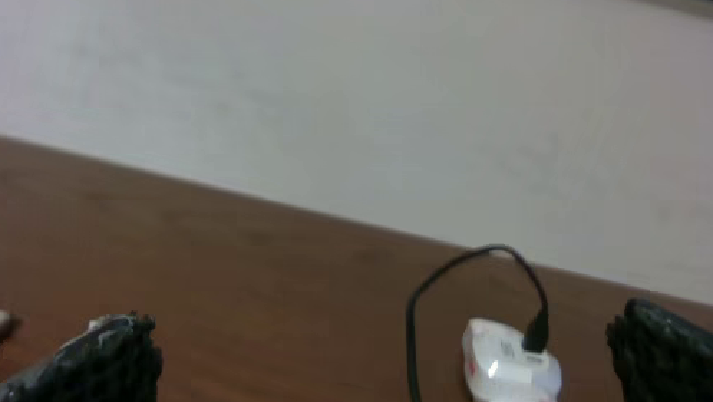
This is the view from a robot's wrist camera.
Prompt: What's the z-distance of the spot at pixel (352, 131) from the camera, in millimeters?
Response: Somewhere near 604 millimeters.

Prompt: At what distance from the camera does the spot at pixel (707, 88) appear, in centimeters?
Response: Depth: 55.2 centimeters.

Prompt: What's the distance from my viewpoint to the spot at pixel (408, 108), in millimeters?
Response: It's 588 millimeters away.

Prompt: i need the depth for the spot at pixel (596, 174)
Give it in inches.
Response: Roughly 23.5 inches from the viewpoint.

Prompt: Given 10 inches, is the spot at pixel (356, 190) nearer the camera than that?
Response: No

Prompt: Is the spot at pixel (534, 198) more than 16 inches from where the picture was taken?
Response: Yes

